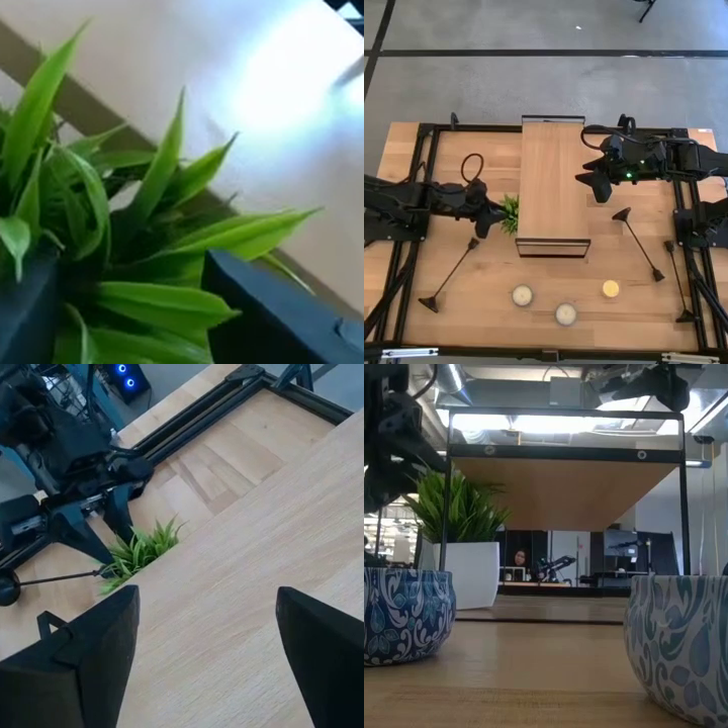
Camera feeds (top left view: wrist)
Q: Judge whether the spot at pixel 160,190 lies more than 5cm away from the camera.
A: Yep.
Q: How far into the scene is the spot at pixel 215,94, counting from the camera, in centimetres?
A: About 16.7cm.
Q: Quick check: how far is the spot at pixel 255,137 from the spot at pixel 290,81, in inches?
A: About 2.1in.
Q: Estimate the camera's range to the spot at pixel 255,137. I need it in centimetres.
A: About 16.9cm.
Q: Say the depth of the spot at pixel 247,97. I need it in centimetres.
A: About 18.0cm.
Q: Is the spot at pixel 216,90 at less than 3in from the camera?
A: Nope.
